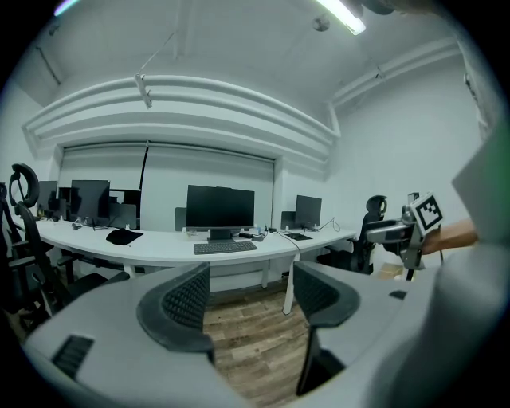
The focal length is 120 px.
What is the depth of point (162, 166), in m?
1.25
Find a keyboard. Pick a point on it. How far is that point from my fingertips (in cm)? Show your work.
Where the fingertips would meet: pixel (263, 258), depth ≈ 11.0 cm
Keyboard: pixel (221, 247), depth ≈ 77.7 cm
Ahead = object depth - fingertip depth = 77.7 - 11.0 = 66.7 cm
Right of the fingertips ≈ -23.6 cm
Down from the fingertips ≈ 24.7 cm
Distance = √(ahead² + right² + down²) = √(66.7² + (-23.6)² + 24.7²) = 74.9 cm
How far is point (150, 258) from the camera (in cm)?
51.1
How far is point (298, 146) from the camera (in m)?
1.72
